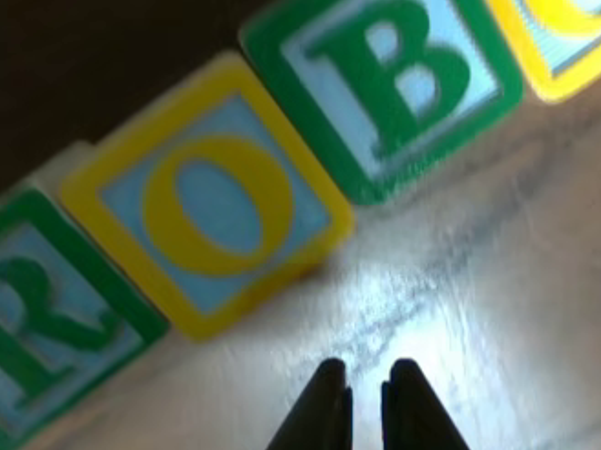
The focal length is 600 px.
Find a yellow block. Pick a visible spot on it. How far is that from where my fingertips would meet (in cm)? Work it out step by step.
Where the fingertips would meet: pixel (356, 394), depth ≈ 9.5 cm
Yellow block: pixel (262, 200), depth ≈ 8.1 cm
Ahead = object depth − fingertip depth = 8.1 − 9.5 = -1.4 cm
Right of the fingertips ≈ -1.3 cm
Down from the fingertips ≈ -3.1 cm
Total distance = √(ahead² + right² + down²) = √((-1.4)² + (-1.3)² + (-3.1)²) = 3.6 cm
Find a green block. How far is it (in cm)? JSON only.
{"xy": [11, 321], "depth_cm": 7.7}
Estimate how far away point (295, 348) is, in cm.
11.9
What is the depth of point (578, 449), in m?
0.142
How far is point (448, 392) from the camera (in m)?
0.130
